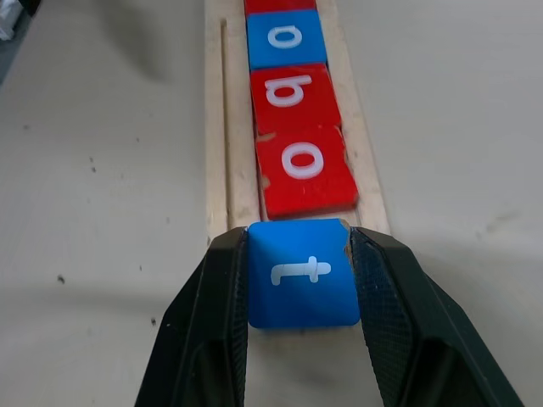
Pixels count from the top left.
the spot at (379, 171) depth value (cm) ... 12.1
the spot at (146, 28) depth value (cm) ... 15.7
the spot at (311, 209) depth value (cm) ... 10.7
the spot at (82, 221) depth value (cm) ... 12.0
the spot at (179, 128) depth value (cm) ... 13.3
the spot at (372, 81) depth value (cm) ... 13.8
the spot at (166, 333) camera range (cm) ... 6.1
